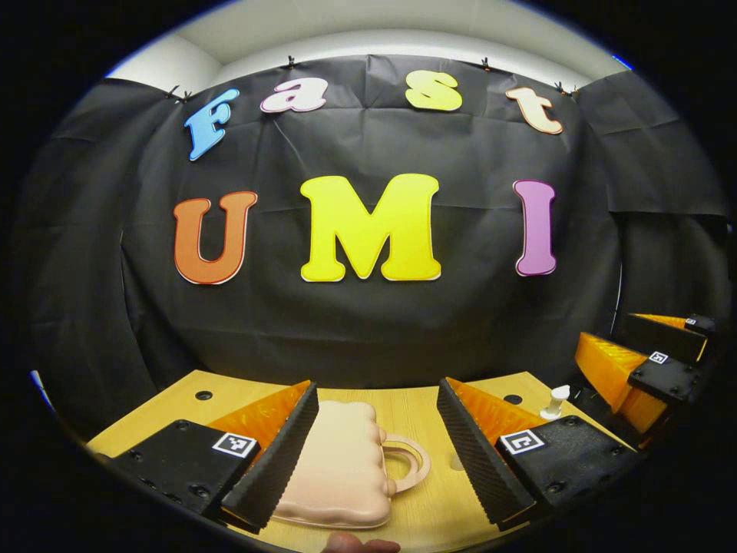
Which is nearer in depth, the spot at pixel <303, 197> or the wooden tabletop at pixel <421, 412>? Looks like the wooden tabletop at pixel <421, 412>.
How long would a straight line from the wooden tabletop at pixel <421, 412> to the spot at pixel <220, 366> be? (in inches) About 23.5 inches.
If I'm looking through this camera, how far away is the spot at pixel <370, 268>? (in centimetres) About 58.3 centimetres from the camera.
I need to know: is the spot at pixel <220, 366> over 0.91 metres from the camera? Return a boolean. false
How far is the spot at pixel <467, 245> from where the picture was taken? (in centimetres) It's 58.6 centimetres away.
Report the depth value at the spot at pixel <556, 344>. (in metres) The camera is 0.585 metres from the spot at pixel <556, 344>.
